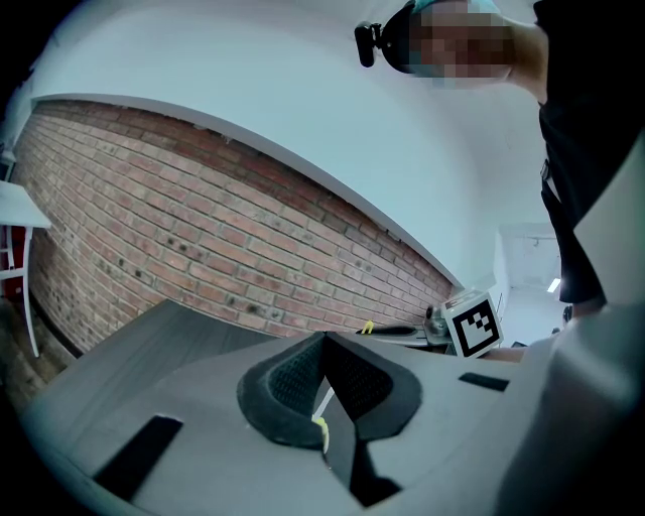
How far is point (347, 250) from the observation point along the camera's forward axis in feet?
2.374

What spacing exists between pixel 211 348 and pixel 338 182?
710 millimetres

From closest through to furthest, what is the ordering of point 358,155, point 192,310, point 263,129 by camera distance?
point 263,129
point 192,310
point 358,155

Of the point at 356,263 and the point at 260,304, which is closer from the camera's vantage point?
the point at 260,304

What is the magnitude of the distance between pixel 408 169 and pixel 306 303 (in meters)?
0.855

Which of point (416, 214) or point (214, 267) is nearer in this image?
point (214, 267)

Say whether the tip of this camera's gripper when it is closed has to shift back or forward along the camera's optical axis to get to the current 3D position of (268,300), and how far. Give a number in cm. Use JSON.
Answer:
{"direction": "forward", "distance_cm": 48.1}

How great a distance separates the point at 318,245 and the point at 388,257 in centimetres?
43.0

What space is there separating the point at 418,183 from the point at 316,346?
94.2 cm

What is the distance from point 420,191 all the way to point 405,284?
22.57 inches

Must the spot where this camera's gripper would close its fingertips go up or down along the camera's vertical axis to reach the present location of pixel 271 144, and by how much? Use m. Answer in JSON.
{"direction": "up", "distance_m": 0.453}

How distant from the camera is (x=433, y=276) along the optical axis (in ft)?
3.426

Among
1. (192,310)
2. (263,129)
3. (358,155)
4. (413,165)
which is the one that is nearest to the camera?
(263,129)

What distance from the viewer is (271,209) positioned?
577 mm

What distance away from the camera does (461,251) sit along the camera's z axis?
973 millimetres

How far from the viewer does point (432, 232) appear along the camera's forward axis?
30.93 inches

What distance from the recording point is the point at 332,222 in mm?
685

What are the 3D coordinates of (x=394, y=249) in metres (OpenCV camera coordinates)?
(0.418, -0.048, 0.849)

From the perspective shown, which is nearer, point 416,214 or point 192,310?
point 192,310

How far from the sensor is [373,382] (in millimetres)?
61

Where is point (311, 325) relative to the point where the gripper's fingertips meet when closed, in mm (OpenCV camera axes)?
(-63, 261, 562)

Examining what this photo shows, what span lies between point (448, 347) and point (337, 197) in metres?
0.683

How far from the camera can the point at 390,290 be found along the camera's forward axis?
0.857m

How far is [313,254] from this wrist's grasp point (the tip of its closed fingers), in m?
0.555

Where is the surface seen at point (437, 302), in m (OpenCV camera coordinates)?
(0.992, 0.395, 1.114)

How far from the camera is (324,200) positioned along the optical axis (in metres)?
0.662

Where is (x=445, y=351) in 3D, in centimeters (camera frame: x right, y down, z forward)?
(13.9, 10.7, 12.9)
